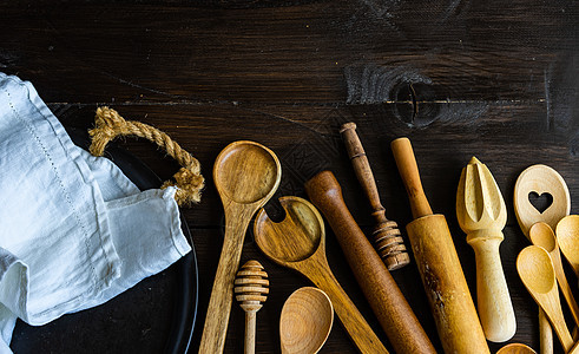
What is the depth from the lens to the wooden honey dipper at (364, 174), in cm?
62.8
